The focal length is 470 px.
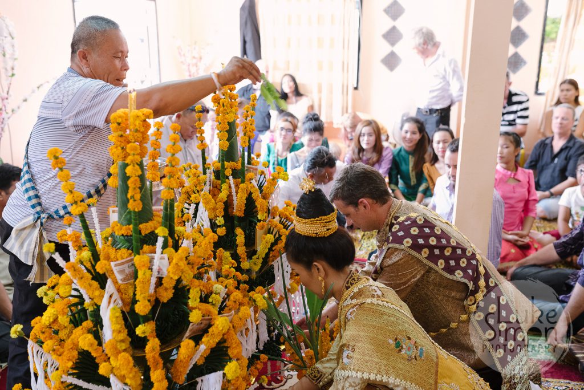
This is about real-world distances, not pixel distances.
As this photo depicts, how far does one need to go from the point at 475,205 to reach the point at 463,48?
14.2 feet

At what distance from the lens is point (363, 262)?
3.46 m

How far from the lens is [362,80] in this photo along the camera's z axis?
6.91 meters

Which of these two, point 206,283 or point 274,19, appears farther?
point 274,19

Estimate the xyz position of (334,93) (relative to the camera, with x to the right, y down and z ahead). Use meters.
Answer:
(0.62, -1.49, 6.84)

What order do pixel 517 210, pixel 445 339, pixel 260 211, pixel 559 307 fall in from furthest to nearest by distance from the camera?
pixel 517 210, pixel 559 307, pixel 445 339, pixel 260 211

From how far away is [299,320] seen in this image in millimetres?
1631

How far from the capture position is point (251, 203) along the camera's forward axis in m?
1.40

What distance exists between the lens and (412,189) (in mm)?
4508

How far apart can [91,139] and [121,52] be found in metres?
0.32

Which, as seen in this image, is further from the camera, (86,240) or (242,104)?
(242,104)

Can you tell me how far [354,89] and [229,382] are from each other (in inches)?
250

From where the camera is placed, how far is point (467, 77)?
2561 mm

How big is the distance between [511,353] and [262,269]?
1.07 meters

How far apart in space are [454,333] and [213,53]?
6497 mm

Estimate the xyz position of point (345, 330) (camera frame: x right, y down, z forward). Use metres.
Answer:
(0.15, 0.38, 1.31)

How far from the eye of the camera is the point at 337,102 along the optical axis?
6840 millimetres

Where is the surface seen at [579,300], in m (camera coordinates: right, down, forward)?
(1.57, 0.58, 2.55)

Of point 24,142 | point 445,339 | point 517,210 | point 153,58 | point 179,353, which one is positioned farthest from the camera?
point 153,58

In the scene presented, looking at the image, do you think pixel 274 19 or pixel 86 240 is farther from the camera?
pixel 274 19

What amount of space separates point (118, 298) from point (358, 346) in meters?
0.64

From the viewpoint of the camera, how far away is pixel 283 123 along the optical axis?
4.53 metres

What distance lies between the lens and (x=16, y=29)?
4129 mm
